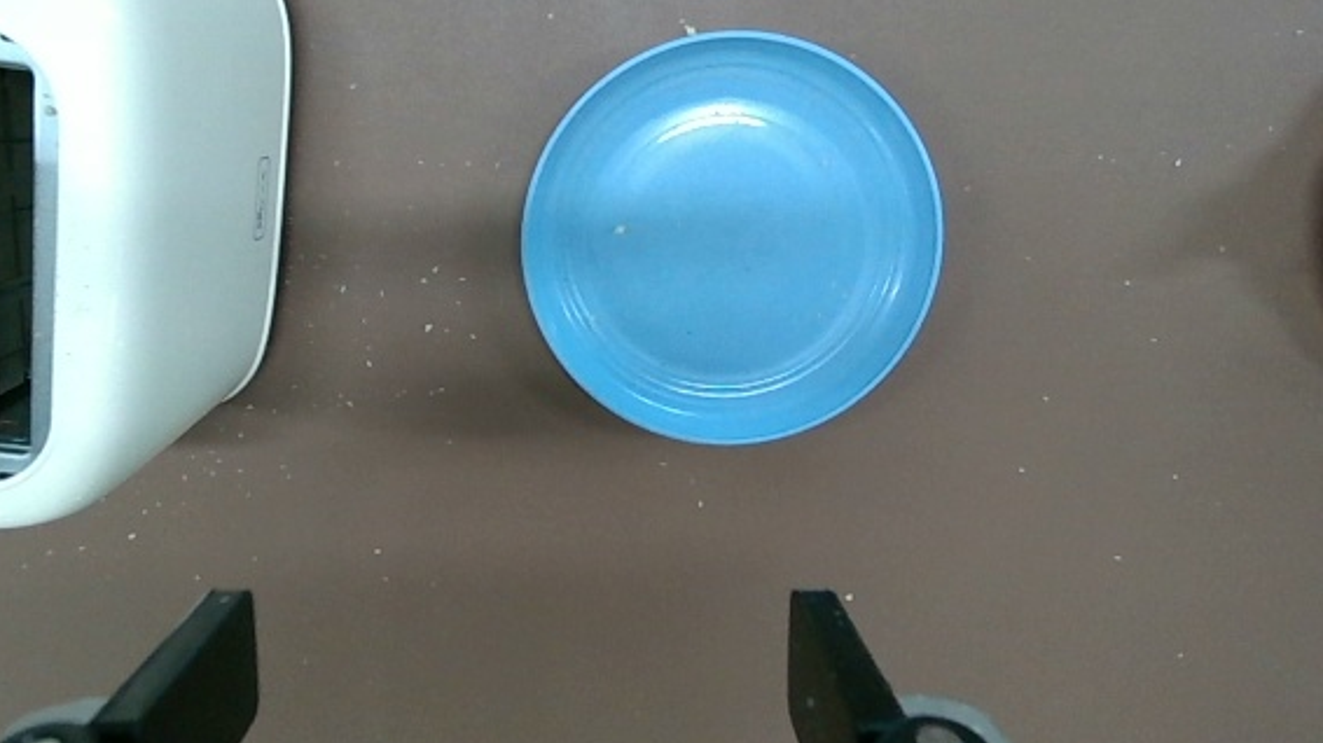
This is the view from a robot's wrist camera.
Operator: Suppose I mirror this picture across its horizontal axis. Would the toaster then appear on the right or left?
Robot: left
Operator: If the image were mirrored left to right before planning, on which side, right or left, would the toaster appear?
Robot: right
